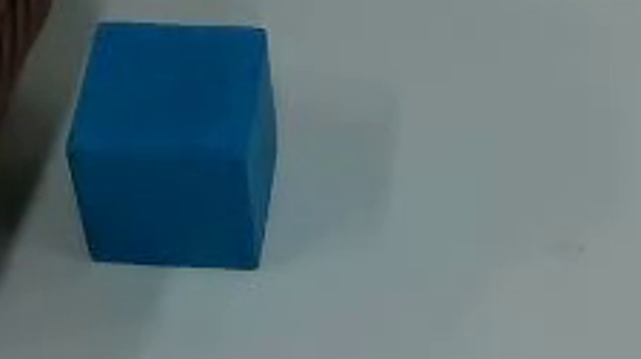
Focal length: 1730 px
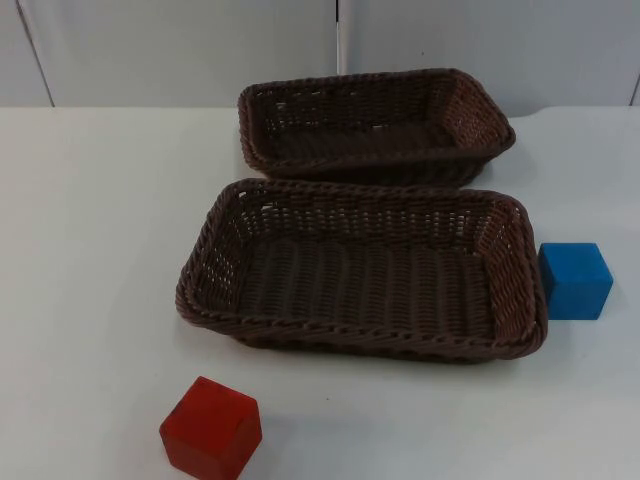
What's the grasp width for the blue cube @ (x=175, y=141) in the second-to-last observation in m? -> 0.059
